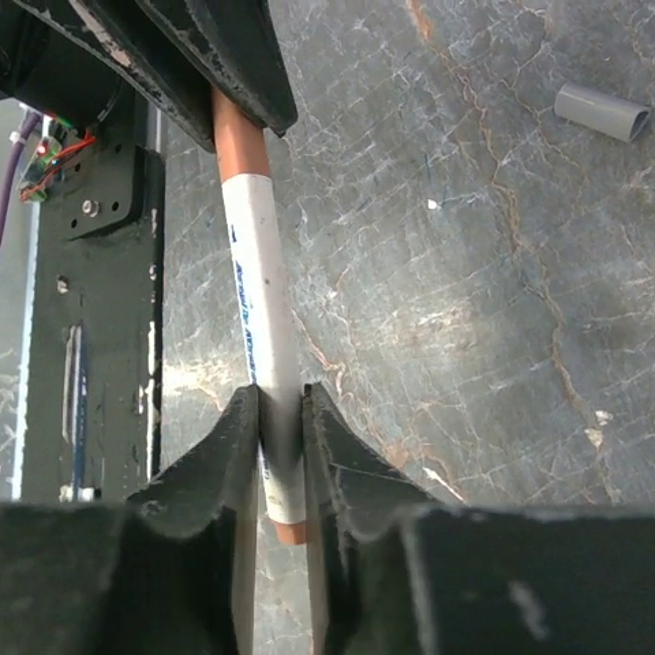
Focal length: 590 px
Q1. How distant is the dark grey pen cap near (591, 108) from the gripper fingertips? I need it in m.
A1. about 0.158 m

